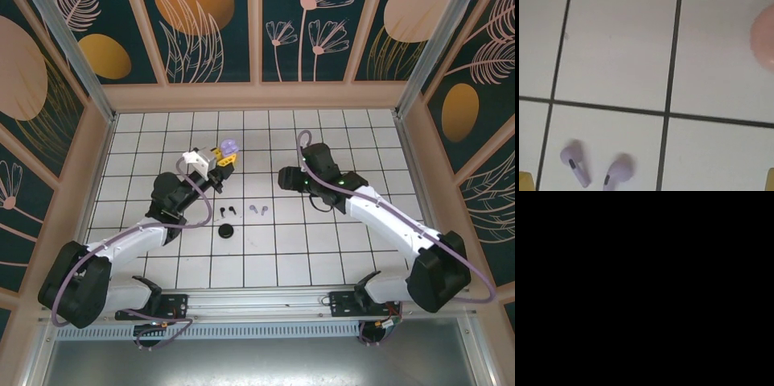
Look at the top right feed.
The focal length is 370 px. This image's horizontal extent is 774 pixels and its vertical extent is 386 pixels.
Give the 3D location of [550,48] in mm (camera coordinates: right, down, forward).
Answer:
(-82, -40, 311)

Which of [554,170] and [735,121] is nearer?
[735,121]

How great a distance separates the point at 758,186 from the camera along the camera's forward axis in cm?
24.3

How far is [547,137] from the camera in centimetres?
30.1

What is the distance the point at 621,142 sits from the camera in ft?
0.915

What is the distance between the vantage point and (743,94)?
25.3cm

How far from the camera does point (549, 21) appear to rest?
1.036 feet

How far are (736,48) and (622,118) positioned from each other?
0.099 meters

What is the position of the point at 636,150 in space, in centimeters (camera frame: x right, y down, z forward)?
(-0.8, 4.0, 27.4)

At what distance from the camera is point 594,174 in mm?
283

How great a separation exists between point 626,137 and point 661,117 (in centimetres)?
3.0

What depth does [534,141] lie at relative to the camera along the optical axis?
1.001 ft

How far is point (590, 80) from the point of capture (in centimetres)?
29.4

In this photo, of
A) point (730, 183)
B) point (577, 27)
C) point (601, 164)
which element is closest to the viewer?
point (730, 183)

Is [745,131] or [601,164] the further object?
[601,164]

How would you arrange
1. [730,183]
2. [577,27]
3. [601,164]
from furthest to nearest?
[577,27]
[601,164]
[730,183]

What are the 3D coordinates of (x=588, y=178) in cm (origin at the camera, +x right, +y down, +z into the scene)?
(-4.4, 6.2, 28.4)

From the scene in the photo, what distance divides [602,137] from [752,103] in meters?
0.113

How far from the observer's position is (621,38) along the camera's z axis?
29.0 centimetres

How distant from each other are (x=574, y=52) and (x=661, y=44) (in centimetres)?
7.5

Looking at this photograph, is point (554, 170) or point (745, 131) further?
point (554, 170)

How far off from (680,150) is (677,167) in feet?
0.038

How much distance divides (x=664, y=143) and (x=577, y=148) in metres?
0.072
